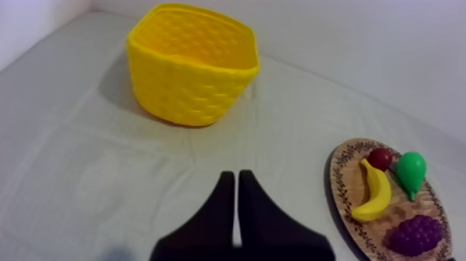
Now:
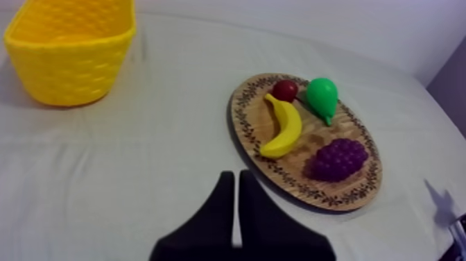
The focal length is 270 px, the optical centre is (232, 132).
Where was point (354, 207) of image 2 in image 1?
out of view
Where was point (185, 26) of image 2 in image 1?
[294, 76]
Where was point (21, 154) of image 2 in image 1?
[116, 154]
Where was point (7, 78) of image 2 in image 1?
[115, 78]
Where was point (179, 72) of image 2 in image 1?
[285, 119]
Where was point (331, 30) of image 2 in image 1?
[427, 106]
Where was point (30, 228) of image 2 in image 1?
[108, 226]
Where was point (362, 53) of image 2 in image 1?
[450, 133]
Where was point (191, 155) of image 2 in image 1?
[285, 202]
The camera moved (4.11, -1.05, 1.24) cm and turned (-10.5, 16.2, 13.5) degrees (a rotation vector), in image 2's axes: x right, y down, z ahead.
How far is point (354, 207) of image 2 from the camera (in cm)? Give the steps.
Same point in image 1: out of view, so can't triangulate
Depth by eye ≈ 38.5 cm
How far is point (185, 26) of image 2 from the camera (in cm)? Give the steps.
Same point in image 1: (294, 76)
Lens distortion: too large to triangulate
Depth by eye ≈ 64.8 cm
